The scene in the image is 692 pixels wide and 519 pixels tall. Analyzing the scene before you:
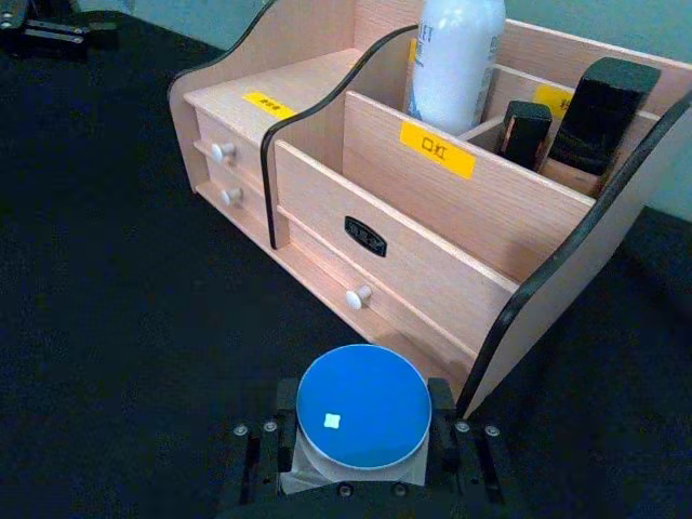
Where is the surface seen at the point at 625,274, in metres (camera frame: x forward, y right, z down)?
(0.299, 0.200, 0.010)

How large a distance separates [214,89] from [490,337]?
26.5cm

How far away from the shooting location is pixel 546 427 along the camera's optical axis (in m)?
0.217

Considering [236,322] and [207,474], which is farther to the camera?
[236,322]

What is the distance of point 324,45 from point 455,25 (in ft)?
0.629

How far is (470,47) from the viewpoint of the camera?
0.701 feet

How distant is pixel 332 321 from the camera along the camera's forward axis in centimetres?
26.8

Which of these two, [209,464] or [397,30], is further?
[397,30]

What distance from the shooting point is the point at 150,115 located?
466 mm

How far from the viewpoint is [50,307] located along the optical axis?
0.269 m

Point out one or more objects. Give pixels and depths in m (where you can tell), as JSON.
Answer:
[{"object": "yellow label", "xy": [437, 150], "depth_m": 0.232}, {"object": "watermelon frost", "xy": [363, 406], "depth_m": 0.146}, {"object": "facial cleanser", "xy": [454, 58], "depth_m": 0.219}, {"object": "tiered storage box", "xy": [433, 233]}]

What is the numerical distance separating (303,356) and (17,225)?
25.3cm

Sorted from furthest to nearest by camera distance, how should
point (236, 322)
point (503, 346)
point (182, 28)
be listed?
point (182, 28) → point (236, 322) → point (503, 346)

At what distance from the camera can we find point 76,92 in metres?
0.499

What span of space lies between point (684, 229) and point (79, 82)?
0.657 metres

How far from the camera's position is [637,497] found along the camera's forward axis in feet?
0.636

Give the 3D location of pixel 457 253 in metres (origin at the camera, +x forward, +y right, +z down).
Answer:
(0.179, 0.048, -0.003)

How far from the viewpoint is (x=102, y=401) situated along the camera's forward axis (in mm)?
226
